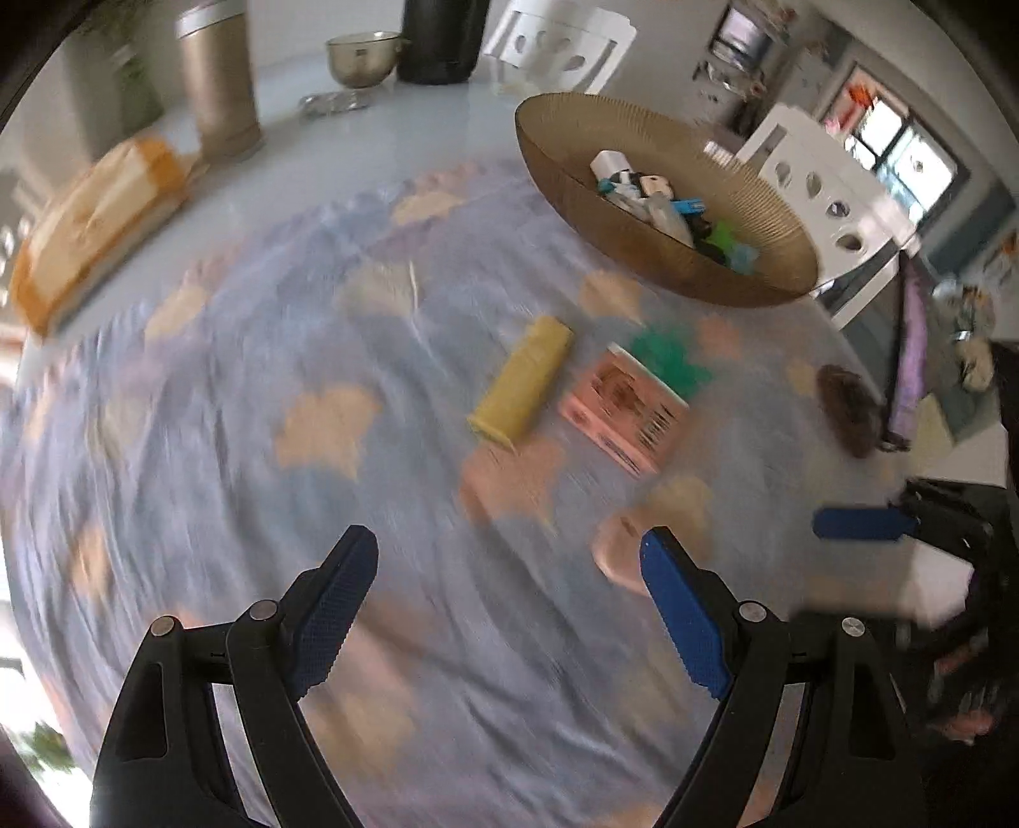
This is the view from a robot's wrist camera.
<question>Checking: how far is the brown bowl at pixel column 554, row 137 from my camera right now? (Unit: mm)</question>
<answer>Approximately 266 mm</answer>
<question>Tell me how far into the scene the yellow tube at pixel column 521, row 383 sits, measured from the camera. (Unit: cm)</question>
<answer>Approximately 19.0 cm</answer>
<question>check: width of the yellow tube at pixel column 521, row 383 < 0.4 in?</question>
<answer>No</answer>
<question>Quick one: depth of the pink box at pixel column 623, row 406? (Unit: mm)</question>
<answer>Approximately 186 mm</answer>
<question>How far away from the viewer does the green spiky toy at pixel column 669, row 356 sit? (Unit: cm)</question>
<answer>Approximately 21.3 cm</answer>
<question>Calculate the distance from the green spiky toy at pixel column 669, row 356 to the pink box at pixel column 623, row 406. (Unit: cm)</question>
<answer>Approximately 5.6 cm</answer>
